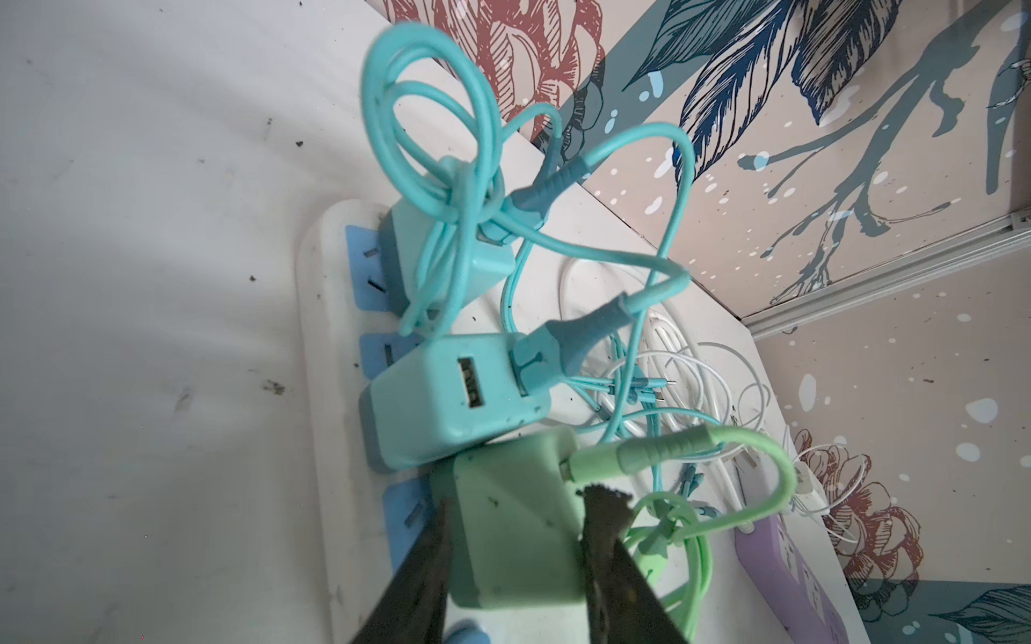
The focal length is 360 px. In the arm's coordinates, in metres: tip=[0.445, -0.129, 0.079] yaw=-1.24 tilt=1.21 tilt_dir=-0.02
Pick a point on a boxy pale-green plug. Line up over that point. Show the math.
Boxy pale-green plug: pixel (514, 535)
Spot straight below the gripper: (494, 526)
Gap right in the picture ~ 0.006 m
Gap up in the picture ~ -0.002 m
Picture right, in the arm's axes = (cos(yaw), sin(yaw)) = (cos(-1.24), sin(-1.24)) = (0.325, -0.946)
Picture up, in the arm's axes = (-sin(yaw), cos(yaw)) = (0.946, 0.325)
Move = gap right * picture right + gap up * picture up = 0.006 * (0.325, -0.946) + (-0.002) * (0.946, 0.325) = (0.000, -0.006) m
Target = tip + move = (0.445, -0.129) + (0.000, -0.006) = (0.445, -0.135) m
Distance to move = sqrt(0.000**2 + (-0.006)**2) = 0.006 m
Lined up before moving (within 0.02 m)? 0.006 < 0.02, so yes
